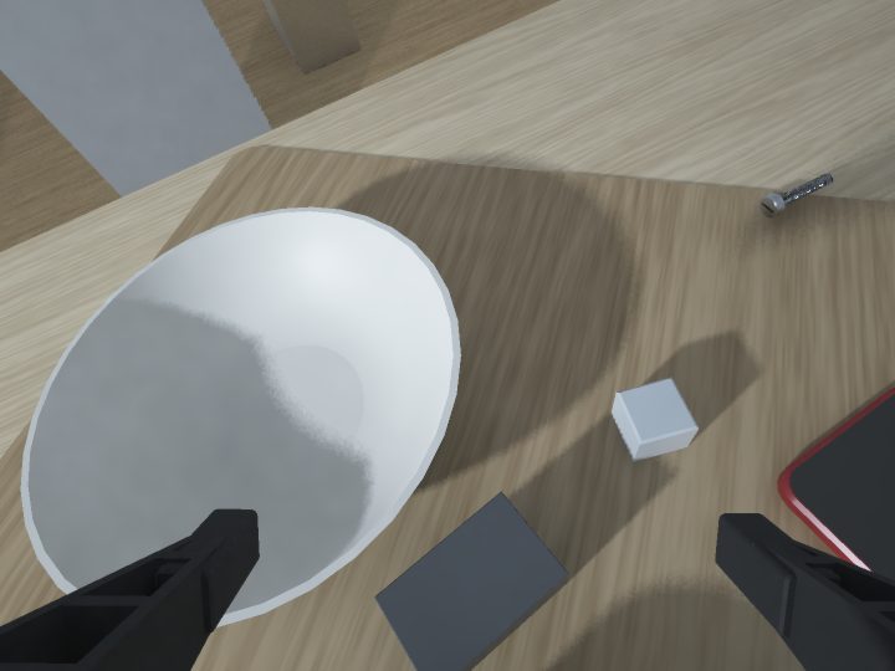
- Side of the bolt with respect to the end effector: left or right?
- Right.
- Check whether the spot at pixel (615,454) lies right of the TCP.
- Yes.
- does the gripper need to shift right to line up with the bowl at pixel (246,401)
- No.
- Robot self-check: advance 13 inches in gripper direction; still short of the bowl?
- No.
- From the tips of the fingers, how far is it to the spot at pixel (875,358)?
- 8 inches.
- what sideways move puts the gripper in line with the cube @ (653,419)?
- Right 3 inches.
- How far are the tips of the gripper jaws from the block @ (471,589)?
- 3 inches.
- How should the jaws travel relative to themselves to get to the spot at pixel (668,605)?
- Right 3 inches, down 2 inches, forward 2 inches.
